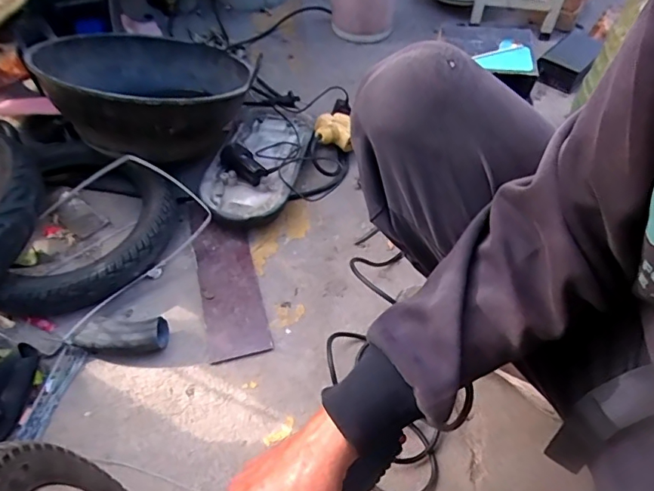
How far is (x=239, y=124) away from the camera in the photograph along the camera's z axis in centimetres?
94.7

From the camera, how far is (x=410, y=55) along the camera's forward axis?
0.37 metres

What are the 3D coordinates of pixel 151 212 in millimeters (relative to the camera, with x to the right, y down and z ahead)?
(-281, -53, 769)

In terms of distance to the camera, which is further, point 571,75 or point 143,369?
point 571,75

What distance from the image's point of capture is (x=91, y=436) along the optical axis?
1.962 ft

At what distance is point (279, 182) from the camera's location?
2.748 feet

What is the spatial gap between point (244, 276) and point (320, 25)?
31.93 inches

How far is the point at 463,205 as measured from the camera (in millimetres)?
382

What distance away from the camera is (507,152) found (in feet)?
1.23

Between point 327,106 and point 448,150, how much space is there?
2.128 ft

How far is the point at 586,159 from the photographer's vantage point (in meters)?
0.29

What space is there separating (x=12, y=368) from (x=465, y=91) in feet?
2.09

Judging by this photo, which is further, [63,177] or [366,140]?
[63,177]

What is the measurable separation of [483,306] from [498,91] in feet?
0.56

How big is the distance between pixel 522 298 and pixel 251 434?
0.41 metres

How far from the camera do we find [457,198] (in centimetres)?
38.0

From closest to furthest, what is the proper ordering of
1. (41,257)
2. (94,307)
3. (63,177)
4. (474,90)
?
(474,90) < (94,307) < (41,257) < (63,177)

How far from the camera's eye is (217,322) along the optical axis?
0.70 m

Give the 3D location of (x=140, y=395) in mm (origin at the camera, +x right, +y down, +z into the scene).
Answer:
(-246, 198, 635)

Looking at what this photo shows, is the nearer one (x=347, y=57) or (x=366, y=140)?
(x=366, y=140)

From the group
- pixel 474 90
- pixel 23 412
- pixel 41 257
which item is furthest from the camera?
pixel 41 257

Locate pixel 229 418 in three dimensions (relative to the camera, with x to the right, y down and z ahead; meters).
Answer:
(-0.125, 0.222, 0.616)

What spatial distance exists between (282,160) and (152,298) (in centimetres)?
33.3
